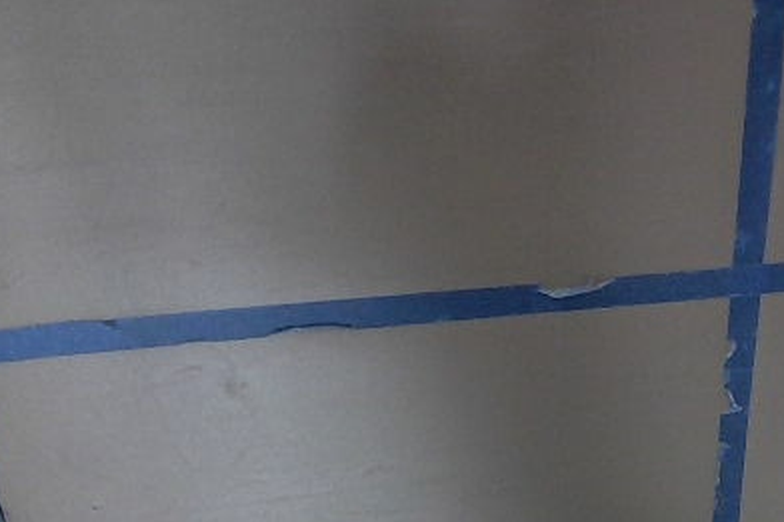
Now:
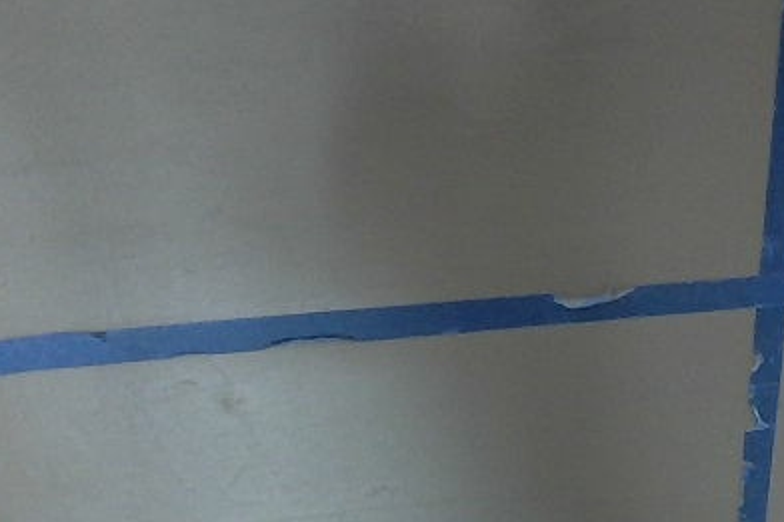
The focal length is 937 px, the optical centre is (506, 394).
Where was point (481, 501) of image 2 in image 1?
[470, 480]
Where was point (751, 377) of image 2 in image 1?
[725, 363]
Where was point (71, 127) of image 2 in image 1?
[84, 127]
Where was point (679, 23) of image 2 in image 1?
[655, 30]
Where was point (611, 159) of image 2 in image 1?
[592, 157]
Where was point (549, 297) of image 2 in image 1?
[534, 287]
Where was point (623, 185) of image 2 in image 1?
[603, 181]
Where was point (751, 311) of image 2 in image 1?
[725, 300]
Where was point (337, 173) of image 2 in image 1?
[334, 170]
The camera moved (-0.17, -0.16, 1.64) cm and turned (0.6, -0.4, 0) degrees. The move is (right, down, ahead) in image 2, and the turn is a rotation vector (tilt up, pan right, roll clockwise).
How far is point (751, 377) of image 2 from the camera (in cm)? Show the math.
Same point in image 1: (725, 363)
Lens distortion: small
Without the rotation = (725, 363) rotated by (-0.6, 0.4, 0) degrees = (732, 373)
Parallax in x = 732 - 751 = -19 px
Pixels from centre = 732 - 506 = 226 px
Depth = (focal length * move right - pixels from centre * move ahead) / parallax = (937 * (-0.17) - 226 * 1.64) / (-19) = (-159.29 - 370.64) / (-19) = -529.93 / (-19) = 27.9 cm
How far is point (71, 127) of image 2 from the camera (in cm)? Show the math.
Same point in image 1: (84, 127)
Lens distortion: small
Without the rotation = (84, 127) rotated by (-0.6, 0.4, 0) degrees = (93, 138)
Parallax in x = 93 - 71 = 22 px
Pixels from centre = 93 - 506 = -413 px
Depth = (focal length * move right - pixels from centre * move ahead) / parallax = (937 * (-0.17) - (-413) * 1.64) / 22 = (-159.29 - (-677.32)) / 22 = 518.03 / 22 = 23.5 cm
